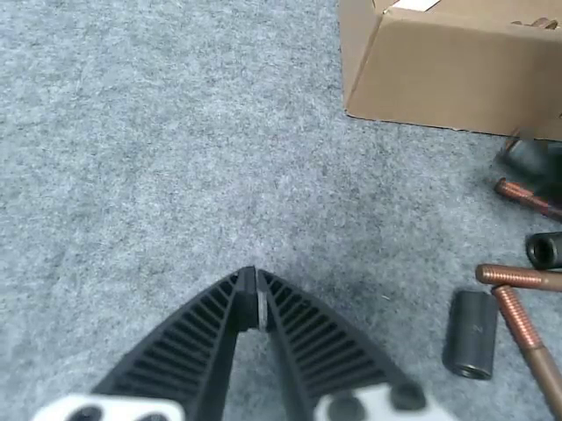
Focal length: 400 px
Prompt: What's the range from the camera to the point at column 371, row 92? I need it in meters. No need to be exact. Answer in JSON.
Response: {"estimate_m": 0.21}

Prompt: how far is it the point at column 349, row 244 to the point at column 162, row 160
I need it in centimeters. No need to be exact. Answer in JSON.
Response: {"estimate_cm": 10}

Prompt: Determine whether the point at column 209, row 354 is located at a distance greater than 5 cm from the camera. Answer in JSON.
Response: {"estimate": true}

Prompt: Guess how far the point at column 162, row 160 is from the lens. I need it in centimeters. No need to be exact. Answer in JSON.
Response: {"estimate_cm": 20}

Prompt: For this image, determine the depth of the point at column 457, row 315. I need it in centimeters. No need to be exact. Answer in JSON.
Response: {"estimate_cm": 17}

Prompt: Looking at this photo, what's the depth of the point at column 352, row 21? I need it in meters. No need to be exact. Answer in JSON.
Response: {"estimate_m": 0.23}

